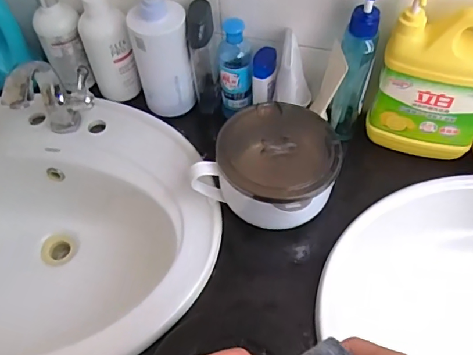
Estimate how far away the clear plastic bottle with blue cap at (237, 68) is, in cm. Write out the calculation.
Edge pixels: (230, 17), (232, 115)
Real span ~ 14.2 cm
Span in the image = sqrt((232 - 230)**2 + (115 - 17)**2) = 98 px
Focal length ~ 460 px
Distance = focal length * real span / span in the image = 460 * 14.2 / 98 = 66.7 cm
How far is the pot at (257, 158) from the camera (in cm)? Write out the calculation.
Edge pixels: (219, 131), (329, 198)
Real span ~ 17.1 cm
Span in the image = sqrt((329 - 219)**2 + (198 - 131)**2) = 129 px
Distance = focal length * real span / span in the image = 460 * 17.1 / 129 = 61.0 cm
